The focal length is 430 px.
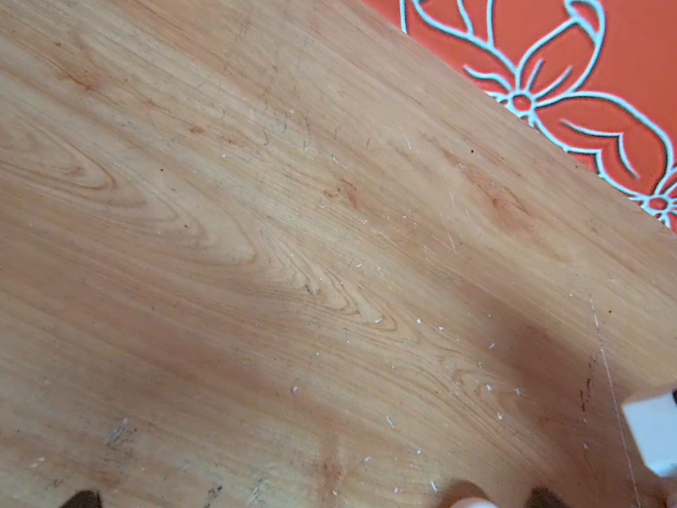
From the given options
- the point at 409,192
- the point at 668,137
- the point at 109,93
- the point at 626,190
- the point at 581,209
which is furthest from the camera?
the point at 626,190

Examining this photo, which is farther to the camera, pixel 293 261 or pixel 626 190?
pixel 626 190

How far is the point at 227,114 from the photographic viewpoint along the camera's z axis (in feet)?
0.973

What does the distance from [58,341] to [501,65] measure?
0.509 m

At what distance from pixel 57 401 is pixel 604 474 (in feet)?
1.147

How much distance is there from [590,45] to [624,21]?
33 mm

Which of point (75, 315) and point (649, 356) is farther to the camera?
point (649, 356)

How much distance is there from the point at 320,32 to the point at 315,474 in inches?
13.57

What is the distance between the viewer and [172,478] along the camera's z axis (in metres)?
0.183

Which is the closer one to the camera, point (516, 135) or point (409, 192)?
point (409, 192)

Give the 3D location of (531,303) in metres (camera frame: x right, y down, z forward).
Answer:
(0.157, 0.038, 0.365)

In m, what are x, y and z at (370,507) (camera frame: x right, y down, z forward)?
(0.016, 0.122, 0.221)

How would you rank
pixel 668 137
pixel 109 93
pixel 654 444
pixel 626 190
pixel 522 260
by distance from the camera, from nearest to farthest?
pixel 654 444 < pixel 109 93 < pixel 522 260 < pixel 668 137 < pixel 626 190

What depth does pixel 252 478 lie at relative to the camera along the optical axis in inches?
7.83

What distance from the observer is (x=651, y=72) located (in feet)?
1.597

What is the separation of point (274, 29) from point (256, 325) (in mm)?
252

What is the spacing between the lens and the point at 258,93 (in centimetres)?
32.1

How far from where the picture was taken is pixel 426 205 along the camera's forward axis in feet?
1.174

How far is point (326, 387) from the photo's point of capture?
0.240 metres

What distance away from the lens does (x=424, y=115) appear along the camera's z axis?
41.8cm

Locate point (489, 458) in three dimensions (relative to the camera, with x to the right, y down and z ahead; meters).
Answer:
(0.093, 0.119, 0.272)

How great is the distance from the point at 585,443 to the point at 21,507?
34.4 cm

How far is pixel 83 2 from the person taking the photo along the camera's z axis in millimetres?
280
